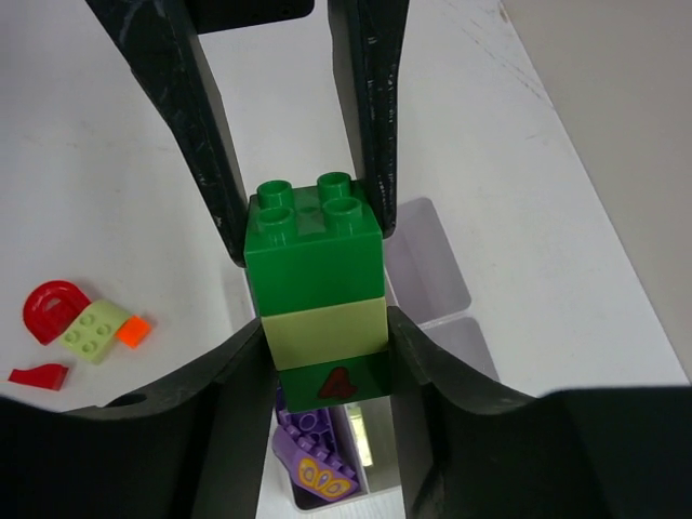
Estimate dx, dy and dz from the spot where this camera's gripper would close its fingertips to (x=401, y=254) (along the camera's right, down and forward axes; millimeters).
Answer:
(53, -26, 238)

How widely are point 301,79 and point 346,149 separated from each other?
0.111 metres

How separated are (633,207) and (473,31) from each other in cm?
34.5

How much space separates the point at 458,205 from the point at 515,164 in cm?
11.6

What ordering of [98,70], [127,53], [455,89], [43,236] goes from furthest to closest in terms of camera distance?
[455,89] → [98,70] → [43,236] → [127,53]

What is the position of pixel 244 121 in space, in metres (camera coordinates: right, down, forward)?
(-0.116, -0.158, 0.478)

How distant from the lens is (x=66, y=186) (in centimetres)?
40.1

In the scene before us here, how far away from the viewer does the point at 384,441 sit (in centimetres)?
38.0

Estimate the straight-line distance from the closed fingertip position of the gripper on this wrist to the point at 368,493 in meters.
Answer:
0.187

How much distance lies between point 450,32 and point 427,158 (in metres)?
0.242

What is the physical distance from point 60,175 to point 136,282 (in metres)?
0.133

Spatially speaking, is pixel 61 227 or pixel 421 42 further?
pixel 421 42

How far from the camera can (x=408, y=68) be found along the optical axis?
1.886 ft

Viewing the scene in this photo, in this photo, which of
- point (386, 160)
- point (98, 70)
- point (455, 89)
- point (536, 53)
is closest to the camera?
point (386, 160)

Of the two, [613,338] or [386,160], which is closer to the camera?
[386,160]

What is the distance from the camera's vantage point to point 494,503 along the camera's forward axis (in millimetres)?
38

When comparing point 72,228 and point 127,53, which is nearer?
point 127,53

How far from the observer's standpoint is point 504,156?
1.821 ft

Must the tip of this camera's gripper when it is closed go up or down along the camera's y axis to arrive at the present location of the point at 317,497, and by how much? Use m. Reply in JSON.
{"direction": "down", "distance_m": 0.142}

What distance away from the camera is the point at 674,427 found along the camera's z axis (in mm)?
32

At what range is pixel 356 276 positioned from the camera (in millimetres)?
105

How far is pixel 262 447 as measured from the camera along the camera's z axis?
98 millimetres

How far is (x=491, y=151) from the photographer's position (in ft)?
1.815

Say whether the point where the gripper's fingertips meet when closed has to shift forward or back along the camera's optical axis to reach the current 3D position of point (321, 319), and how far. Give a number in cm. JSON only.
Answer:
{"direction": "back", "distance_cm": 3.8}

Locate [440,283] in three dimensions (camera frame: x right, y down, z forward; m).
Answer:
(0.072, 0.017, 0.335)

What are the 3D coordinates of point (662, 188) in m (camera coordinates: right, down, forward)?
(0.361, -0.085, 0.485)

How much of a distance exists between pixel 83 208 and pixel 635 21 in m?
0.627
